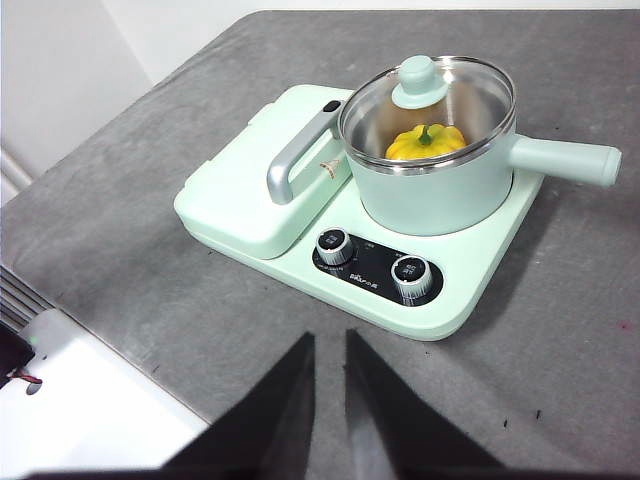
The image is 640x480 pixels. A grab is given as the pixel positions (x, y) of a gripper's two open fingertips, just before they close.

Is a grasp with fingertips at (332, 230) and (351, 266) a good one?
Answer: Yes

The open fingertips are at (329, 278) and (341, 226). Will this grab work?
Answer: No

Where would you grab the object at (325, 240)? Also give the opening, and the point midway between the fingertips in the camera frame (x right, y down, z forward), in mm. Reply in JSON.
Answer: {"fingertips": [[308, 250], [355, 265]], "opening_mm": 55, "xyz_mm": [3, 19, 439]}

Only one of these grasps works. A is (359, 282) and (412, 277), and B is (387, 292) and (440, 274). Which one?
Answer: B

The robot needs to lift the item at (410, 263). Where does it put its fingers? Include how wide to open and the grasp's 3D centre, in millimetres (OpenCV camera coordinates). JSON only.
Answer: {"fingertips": [[382, 287], [444, 274]], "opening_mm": 54, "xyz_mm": [75, 38, 396]}

